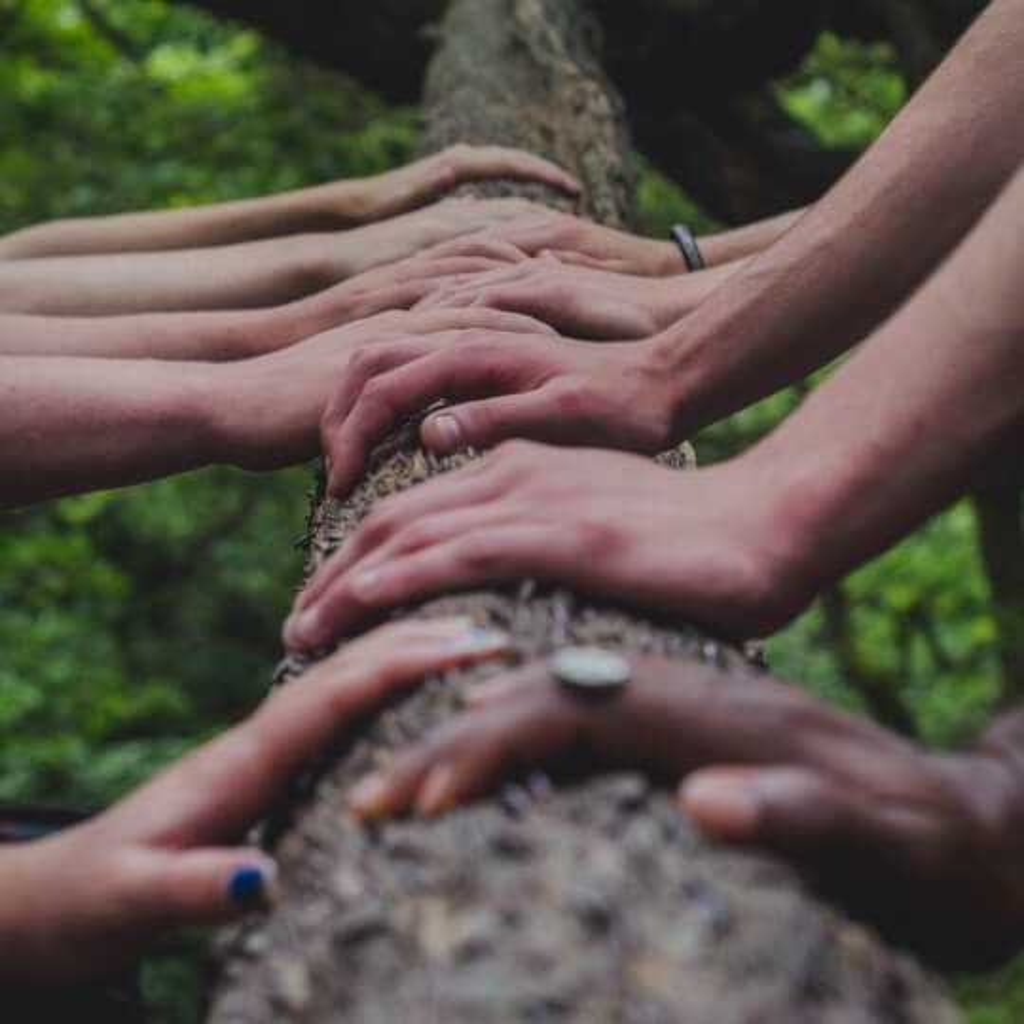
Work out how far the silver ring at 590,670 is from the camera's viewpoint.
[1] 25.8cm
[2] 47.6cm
2
